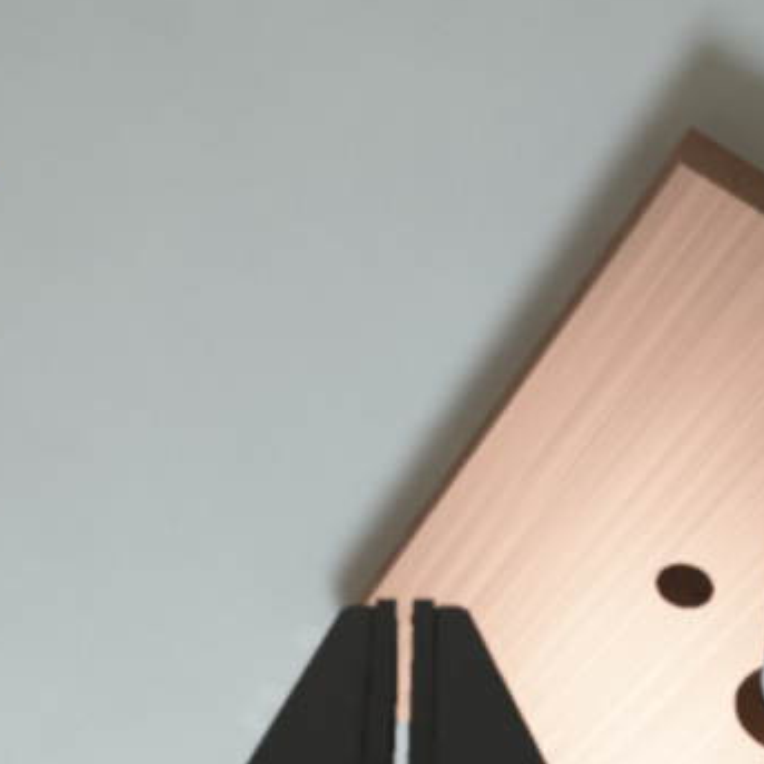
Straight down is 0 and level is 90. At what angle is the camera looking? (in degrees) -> 37°
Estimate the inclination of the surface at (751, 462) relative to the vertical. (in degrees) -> 90°
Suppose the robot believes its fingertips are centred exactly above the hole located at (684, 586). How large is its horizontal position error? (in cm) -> 6.8cm
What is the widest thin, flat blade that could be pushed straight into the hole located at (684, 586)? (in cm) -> 0.9cm
